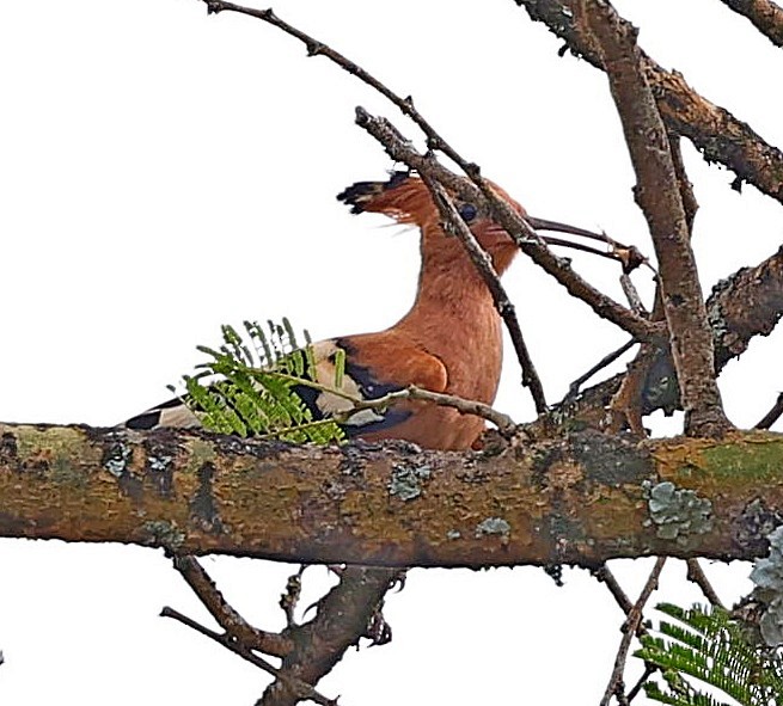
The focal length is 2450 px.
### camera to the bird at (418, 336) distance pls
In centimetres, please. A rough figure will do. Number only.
113

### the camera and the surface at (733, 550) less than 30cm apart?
No.

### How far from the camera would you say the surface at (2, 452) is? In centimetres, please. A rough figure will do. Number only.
69

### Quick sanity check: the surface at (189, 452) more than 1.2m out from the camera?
No.

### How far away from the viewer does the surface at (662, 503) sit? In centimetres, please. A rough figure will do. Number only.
68

